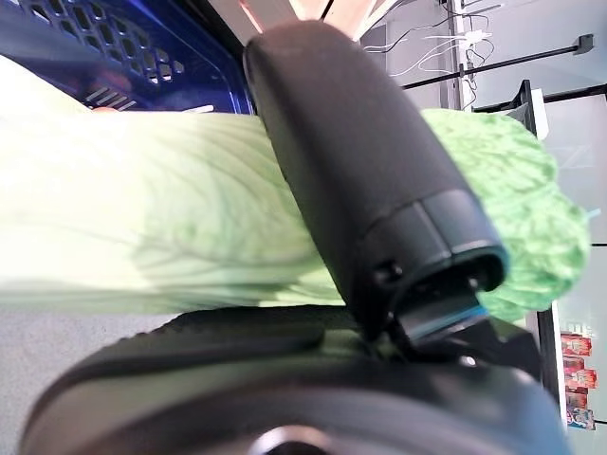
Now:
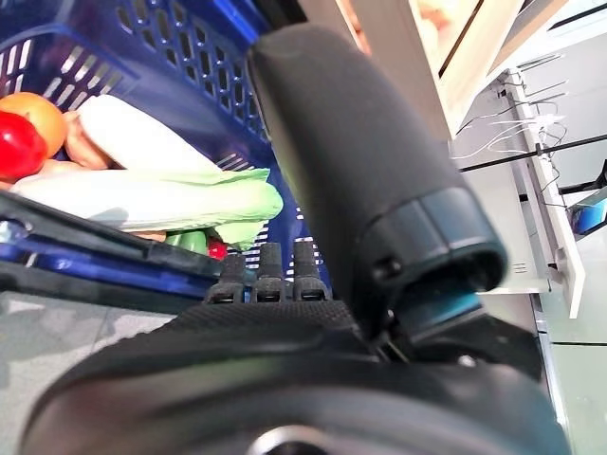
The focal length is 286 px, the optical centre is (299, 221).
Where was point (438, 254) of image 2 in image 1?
on the gripper
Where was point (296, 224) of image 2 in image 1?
hidden
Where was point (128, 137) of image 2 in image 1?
out of view
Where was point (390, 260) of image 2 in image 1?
on the gripper
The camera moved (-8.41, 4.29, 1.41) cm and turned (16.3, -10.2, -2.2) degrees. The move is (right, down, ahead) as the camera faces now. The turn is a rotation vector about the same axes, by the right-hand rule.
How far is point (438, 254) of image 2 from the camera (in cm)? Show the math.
In image 1: it moves with the camera, so can't triangulate
Estimated depth ≈ 4.9 cm
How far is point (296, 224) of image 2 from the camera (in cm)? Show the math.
In image 1: hidden, so can't triangulate
Estimated depth ≈ 47.1 cm
